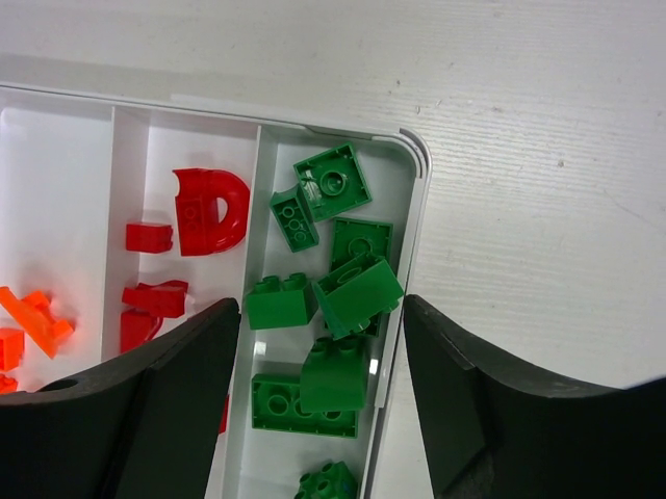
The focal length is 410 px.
Input: How far away from the viewer does pixel column 59, row 186 sit?
Output: From where the picture was taken, pixel column 59, row 186 is about 0.256 m away.
Input: Distance of pixel column 441, row 398 from the lens?
Output: In camera coordinates, pixel column 441, row 398 has a depth of 0.096 m.
Input: Can you tell me whether pixel column 476, row 329 or pixel column 322, row 178 is closer to the camera?
Output: Of pixel column 322, row 178 and pixel column 476, row 329, the one nearer the lens is pixel column 322, row 178.
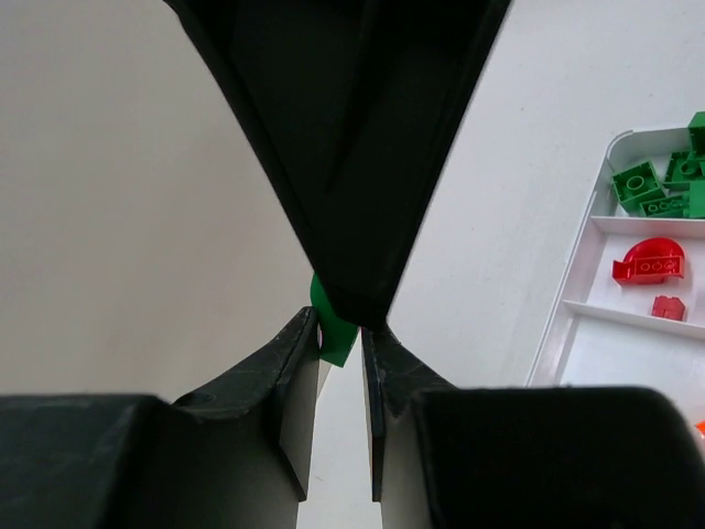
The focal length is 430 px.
Input: How far away from the viewer does pixel column 407, row 355 sit?
Output: From where the picture was taken, pixel column 407, row 355 is about 0.097 m away.
Input: Distance of pixel column 241, row 196 from the lens?
Output: In camera coordinates, pixel column 241, row 196 has a depth of 0.510 m.
Input: Can you tell me whether pixel column 14, row 330 or pixel column 420, row 235 is closer to the camera?
Output: Of pixel column 420, row 235 and pixel column 14, row 330, the one nearer the lens is pixel column 14, row 330.
